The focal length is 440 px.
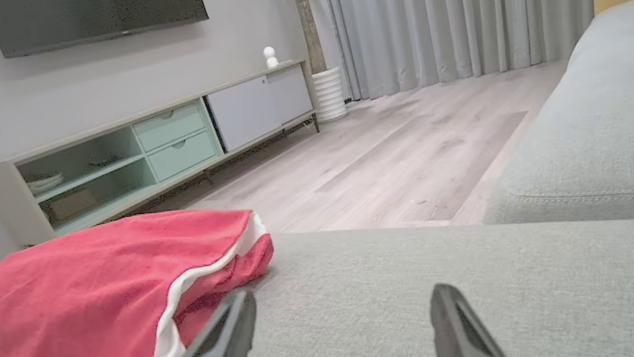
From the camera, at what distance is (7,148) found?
2010mm

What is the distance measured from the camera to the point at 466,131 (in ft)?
7.159

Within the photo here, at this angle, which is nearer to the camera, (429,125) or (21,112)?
(21,112)

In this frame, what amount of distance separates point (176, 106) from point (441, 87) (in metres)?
2.074

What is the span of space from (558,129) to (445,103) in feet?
7.857

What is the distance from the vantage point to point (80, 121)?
229.1 cm

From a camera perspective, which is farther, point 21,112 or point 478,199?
point 21,112

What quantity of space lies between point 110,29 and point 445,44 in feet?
8.039

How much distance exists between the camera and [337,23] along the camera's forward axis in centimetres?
408.7

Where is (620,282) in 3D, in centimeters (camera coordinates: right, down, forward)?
(18.8, 6.3, 25.5)

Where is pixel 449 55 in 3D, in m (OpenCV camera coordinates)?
(1.063, -0.960, 3.702)

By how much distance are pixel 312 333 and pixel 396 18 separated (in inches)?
151.70

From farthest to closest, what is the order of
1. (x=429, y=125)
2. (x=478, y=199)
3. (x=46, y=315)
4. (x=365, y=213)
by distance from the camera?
(x=429, y=125)
(x=365, y=213)
(x=478, y=199)
(x=46, y=315)

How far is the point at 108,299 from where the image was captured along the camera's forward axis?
32.9cm

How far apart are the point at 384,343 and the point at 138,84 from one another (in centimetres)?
259.8

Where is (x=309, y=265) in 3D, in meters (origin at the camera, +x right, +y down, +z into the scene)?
(-0.007, 0.083, 0.416)

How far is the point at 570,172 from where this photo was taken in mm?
532

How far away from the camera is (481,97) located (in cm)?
279.7

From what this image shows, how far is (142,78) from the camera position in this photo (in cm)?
260.3

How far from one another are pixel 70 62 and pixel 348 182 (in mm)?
1465

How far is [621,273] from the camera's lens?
0.265 metres

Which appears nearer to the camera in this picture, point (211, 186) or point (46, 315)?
point (46, 315)

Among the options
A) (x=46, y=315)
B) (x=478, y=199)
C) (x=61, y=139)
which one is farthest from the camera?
(x=61, y=139)
